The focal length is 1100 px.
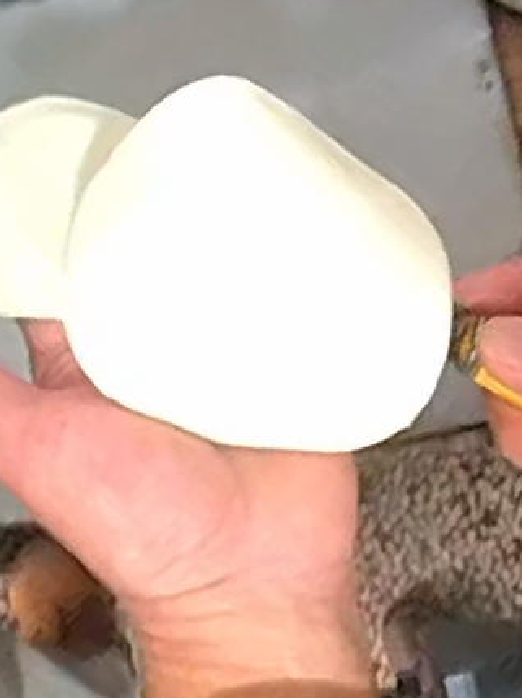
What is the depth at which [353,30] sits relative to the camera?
74.0 centimetres

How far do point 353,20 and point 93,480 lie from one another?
540mm

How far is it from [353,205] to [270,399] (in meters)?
0.063

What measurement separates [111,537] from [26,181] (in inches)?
5.32

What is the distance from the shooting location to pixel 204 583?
10.96 inches

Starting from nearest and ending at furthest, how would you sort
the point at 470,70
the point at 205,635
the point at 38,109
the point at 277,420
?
the point at 205,635
the point at 277,420
the point at 38,109
the point at 470,70

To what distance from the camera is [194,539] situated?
11.05 inches

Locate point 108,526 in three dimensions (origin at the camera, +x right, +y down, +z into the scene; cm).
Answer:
(-3.8, 4.4, 27.4)

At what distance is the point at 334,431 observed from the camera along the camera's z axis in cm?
30.7

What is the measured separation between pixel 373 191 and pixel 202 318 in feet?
0.218

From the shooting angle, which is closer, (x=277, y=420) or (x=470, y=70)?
(x=277, y=420)

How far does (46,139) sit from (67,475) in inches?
5.50

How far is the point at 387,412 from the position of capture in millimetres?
308

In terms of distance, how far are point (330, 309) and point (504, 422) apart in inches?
2.37

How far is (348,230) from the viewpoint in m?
0.319

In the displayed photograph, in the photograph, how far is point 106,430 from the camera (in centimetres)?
28.4

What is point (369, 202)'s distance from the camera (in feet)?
1.064

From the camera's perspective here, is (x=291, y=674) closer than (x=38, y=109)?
Yes

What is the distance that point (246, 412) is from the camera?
0.304 meters

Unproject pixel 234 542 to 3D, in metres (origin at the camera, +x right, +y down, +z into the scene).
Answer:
(-0.007, 0.050, 0.284)

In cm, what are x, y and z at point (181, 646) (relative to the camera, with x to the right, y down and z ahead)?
(-2.0, 7.5, 27.9)

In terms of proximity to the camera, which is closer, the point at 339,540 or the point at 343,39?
the point at 339,540

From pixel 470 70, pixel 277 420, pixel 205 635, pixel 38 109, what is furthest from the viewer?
pixel 470 70
